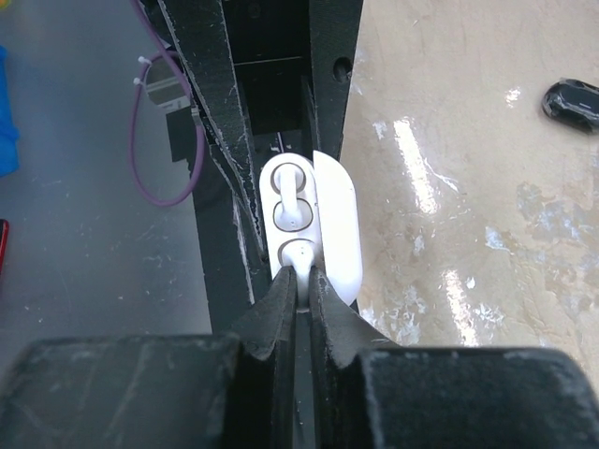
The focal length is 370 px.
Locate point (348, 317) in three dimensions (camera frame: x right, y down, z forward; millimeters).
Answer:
(10, 22, 91)

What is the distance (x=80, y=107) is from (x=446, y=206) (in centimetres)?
47.1

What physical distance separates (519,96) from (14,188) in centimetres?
60.9

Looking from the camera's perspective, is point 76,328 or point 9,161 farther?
point 9,161

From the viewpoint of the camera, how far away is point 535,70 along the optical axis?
0.374 m

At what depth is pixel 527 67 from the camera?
1.236 ft

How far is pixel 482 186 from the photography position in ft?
1.179

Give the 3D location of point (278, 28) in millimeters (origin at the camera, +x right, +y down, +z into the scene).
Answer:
(-12, -84, 152)

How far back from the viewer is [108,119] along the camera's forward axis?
1.521 ft

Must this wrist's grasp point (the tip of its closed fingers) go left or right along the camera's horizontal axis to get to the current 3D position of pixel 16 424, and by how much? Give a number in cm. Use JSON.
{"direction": "left", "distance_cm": 2.2}

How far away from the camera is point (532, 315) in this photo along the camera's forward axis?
327 millimetres

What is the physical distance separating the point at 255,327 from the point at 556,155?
1.251 ft

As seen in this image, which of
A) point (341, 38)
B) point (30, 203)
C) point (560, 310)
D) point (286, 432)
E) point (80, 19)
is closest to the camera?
point (286, 432)

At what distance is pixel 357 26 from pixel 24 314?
19.08 inches

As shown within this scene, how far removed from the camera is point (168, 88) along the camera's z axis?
45.0 centimetres

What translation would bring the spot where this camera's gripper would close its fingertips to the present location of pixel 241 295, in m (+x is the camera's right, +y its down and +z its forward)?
(-0.066, 0.048, 0.227)

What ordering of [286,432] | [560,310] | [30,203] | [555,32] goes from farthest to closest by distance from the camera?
[30,203]
[555,32]
[560,310]
[286,432]

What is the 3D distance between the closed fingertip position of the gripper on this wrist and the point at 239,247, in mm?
249

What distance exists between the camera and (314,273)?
13.3 cm

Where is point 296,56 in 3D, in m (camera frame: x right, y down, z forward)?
(-0.005, -0.079, 0.166)

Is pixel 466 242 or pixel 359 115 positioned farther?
pixel 359 115

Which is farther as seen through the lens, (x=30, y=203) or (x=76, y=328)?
(x=30, y=203)

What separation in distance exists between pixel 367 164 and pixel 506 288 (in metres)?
0.180

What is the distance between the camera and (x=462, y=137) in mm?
374

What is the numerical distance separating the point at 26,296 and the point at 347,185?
18.27 inches

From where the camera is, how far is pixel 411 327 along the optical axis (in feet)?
1.130

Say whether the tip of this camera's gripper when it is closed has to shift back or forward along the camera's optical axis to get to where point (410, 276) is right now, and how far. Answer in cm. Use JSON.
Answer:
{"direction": "forward", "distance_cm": 20.5}
